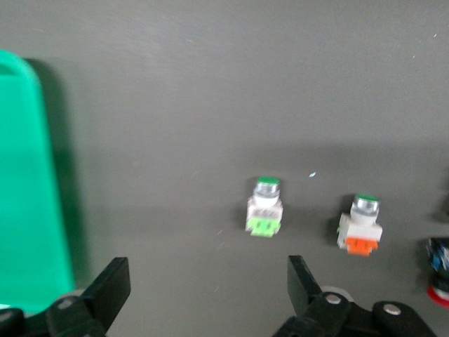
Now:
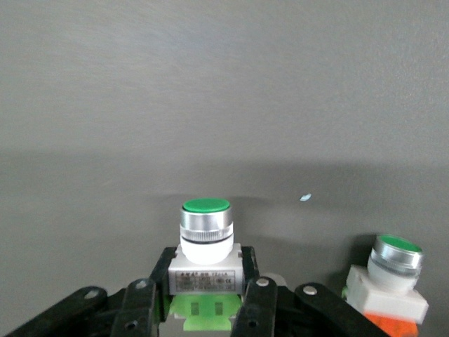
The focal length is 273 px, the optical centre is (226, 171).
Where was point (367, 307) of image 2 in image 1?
[348, 234]
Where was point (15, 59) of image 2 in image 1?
[142, 106]
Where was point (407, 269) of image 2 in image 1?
[371, 212]
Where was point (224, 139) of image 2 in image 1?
[263, 144]
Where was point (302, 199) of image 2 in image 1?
[310, 175]
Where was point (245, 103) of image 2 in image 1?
[275, 123]
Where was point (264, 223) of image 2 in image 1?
[288, 191]
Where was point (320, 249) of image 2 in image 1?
[322, 205]
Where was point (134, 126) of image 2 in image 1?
[210, 139]
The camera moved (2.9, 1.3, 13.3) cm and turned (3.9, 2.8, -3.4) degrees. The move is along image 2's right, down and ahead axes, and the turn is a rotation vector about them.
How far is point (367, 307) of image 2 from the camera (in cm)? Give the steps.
Match in image 1: (348, 234)
Lens distortion: small
Corrected for the turn = (348, 234) rotated by (-3.9, -2.8, 3.4) degrees = (330, 259)
Shift in y = 259 - 307 = -48 px
Pixels from centre = 259 - 171 = 88 px
Depth = (focal length · move down - pixels from centre · move ahead) / shift = (273 · 1.3 - 88 · 13.3) / (-48) = (354.9 - 1170.4) / (-48) = -815.5 / (-48) = 17.0 cm
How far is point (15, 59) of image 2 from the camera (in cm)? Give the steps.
Match in image 1: (142, 106)
Lens distortion: small
Corrected for the turn = (142, 106) rotated by (-3.9, -2.8, 3.4) degrees = (132, 119)
Shift in x = 132 - 15 = 117 px
Pixels from centre = 132 - 226 = -94 px
Depth = (focal length · move right - pixels from centre · move ahead) / shift = (273 · 2.9 - (-94) · 13.3) / 117 = (791.7 - (-1250.2)) / 117 = 2041.9 / 117 = 17.5 cm
